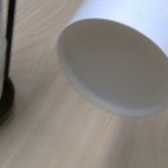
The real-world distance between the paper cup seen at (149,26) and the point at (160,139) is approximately 7.8 inches.
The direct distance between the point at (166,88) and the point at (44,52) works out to 9.7 inches.
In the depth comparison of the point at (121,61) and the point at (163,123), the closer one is the point at (121,61).
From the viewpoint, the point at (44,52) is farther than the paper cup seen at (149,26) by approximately 9.5 inches.
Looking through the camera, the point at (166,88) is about 4.9 inches away.
